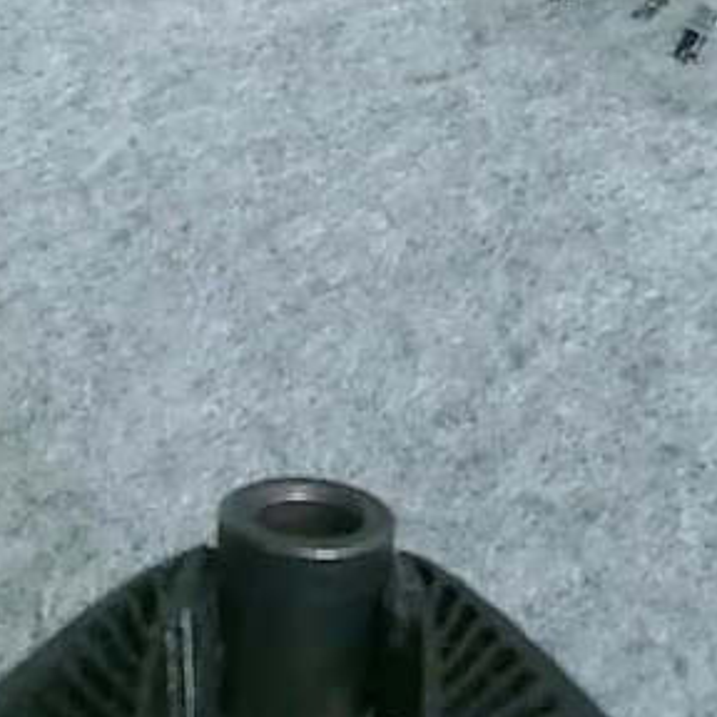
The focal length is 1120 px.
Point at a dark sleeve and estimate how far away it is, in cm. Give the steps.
Pixel: (297, 680)
Edge pixels: (196, 648), (381, 675)
Span in the image = √((381 − 196)² + (675 − 648)²) = 187 px
True span ≈ 2.2 cm
Distance from the camera = focal length × true span ÷ span in the image = 1120 × 2.2 ÷ 187 = 13.2 cm
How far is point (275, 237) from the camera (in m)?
0.273
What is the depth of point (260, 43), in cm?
32.6
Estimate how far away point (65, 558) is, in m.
0.227
